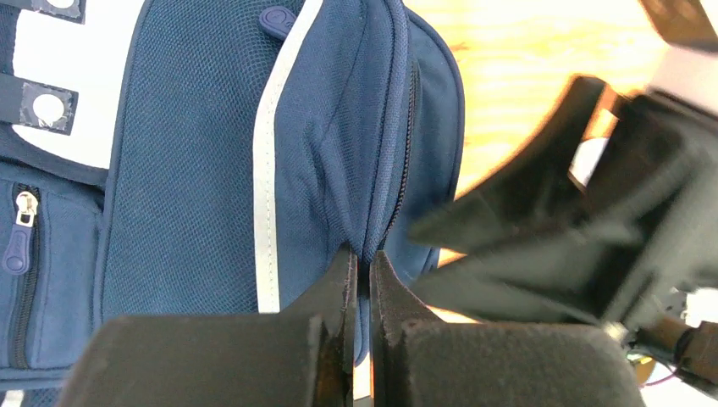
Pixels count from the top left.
depth of the surface at (x=167, y=277)
Measure in inches. Answer in a sentence. The z-distance from the camera to the surface at (x=167, y=277) is 8.4 in.
How far are the surface at (x=150, y=58) and the surface at (x=123, y=369) from each other? Measure in inches. Answer in a sentence. As the crow flies, the surface at (x=150, y=58) to the surface at (x=123, y=369) is 8.3 in.
In the actual world, the surface at (x=168, y=287) is how far from the surface at (x=690, y=91)? Measure in inches. Answer in a sentence. The segment joining the surface at (x=168, y=287) and the surface at (x=690, y=91) has a length of 10.5 in.
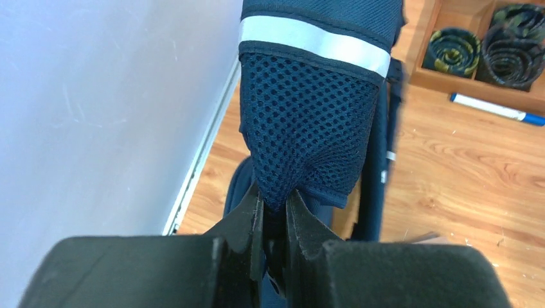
depth of the surface at (x=437, y=34)
Measure in inches. Answer in a sentence. The z-distance from the camera to the surface at (x=437, y=34) is 18.4 in.
How far are the surface at (x=199, y=63) and the surface at (x=437, y=34) from each other? Measure in inches. Answer in a sentence. As the crow flies, the surface at (x=199, y=63) to the surface at (x=437, y=34) is 16.8 in.
In the actual world, the surface at (x=25, y=65) is how far from the surface at (x=253, y=228)? Measure in inches. Answer in a sentence. The segment joining the surface at (x=25, y=65) and the surface at (x=253, y=228) has a length of 13.1 in.
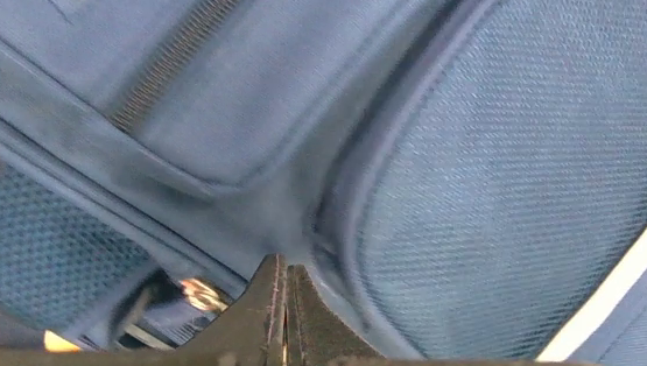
depth of the surface at (x=589, y=201)
Measure in inches. Answer in a sentence. The z-distance from the camera to the surface at (x=589, y=201) is 7.5 in.
How far are the surface at (x=54, y=283) and the surface at (x=646, y=251) from each other? Measure in inches. Answer in a sentence. As the crow flies, the surface at (x=54, y=283) to the surface at (x=646, y=251) is 8.8 in.
In the actual world, the surface at (x=290, y=351) is how far from the surface at (x=589, y=201)? Measure in inches. Answer in a sentence. The segment joining the surface at (x=290, y=351) and the surface at (x=589, y=201) has a length of 6.0 in.
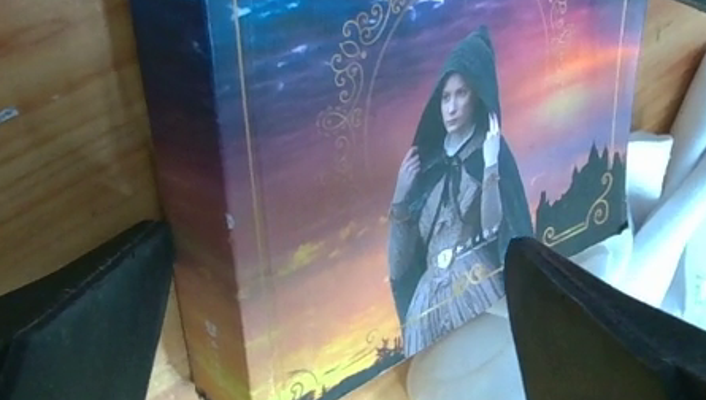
depth of the surface at (x=379, y=94)
Measure in inches. Answer in a sentence. The z-distance from the camera to the surface at (x=379, y=94) is 5.8 in.
How far are the surface at (x=379, y=94) and the surface at (x=686, y=108) from each other? Measure in inches. Answer in a sentence. As the crow flies, the surface at (x=379, y=94) to the surface at (x=686, y=108) is 9.0 in.
In the actual world, the surface at (x=333, y=392) is how far from the surface at (x=40, y=326)? Measure in inches. Answer in a sentence. The segment joining the surface at (x=333, y=392) and the surface at (x=40, y=326) has a length of 3.7 in.
